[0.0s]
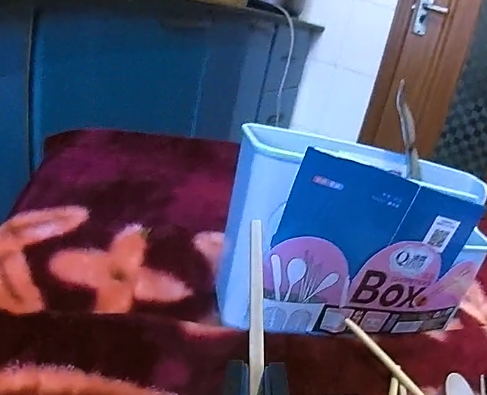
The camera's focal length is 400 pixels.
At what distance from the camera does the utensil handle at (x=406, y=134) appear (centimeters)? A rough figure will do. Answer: It's roughly 26 cm from the lens.
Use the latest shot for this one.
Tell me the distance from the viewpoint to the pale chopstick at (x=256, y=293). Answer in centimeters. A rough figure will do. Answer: Close to 14 cm.
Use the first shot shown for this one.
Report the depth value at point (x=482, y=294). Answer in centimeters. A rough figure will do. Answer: That's 34 cm.
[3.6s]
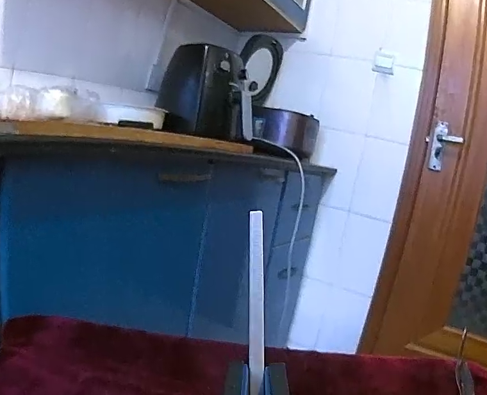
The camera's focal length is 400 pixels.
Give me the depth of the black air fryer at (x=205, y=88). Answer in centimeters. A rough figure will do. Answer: 106 cm or so.
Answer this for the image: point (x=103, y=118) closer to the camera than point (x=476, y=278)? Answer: yes
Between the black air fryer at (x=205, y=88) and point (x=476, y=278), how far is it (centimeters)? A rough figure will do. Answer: Around 111 cm, point to point.
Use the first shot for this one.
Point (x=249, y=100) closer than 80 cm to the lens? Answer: no
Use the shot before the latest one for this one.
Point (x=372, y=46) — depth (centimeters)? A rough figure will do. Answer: 142 cm from the camera.
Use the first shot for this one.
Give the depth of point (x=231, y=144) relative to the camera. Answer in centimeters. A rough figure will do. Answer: Roughly 53 cm from the viewpoint.
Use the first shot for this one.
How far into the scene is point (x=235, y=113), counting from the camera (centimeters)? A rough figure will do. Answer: 115 cm or so.
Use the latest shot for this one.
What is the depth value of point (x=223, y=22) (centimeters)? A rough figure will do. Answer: I'd estimate 153 cm.
